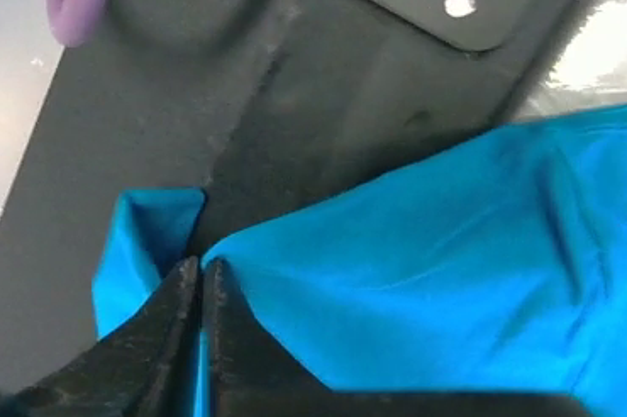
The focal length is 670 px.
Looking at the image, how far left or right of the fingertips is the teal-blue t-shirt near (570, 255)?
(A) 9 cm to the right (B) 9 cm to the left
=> A
